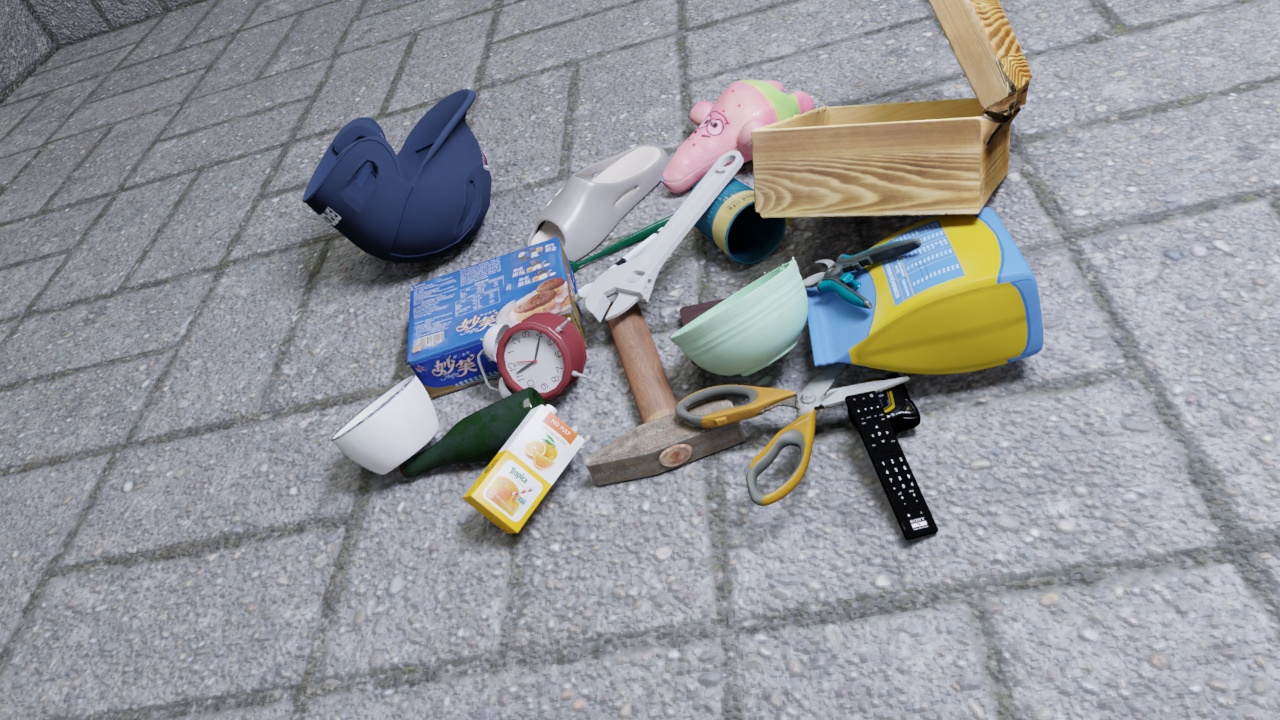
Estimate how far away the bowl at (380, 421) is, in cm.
101.4
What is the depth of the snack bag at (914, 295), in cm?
90.3
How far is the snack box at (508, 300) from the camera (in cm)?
113.3
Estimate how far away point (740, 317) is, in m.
0.900
